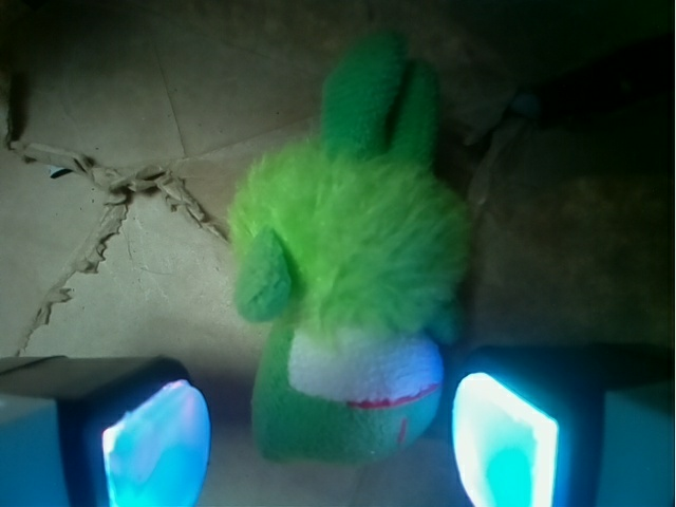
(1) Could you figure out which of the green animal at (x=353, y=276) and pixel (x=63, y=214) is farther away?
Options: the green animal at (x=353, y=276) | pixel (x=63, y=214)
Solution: pixel (x=63, y=214)
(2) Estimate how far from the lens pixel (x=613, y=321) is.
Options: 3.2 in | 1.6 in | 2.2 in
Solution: 3.2 in
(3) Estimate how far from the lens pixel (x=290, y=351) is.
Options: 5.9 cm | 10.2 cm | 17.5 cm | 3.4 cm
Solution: 5.9 cm
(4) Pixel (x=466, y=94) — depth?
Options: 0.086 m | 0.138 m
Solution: 0.086 m
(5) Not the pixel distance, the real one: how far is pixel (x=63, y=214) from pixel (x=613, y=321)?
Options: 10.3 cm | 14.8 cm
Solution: 14.8 cm
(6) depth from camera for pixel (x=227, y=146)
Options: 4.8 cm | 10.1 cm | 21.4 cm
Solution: 10.1 cm
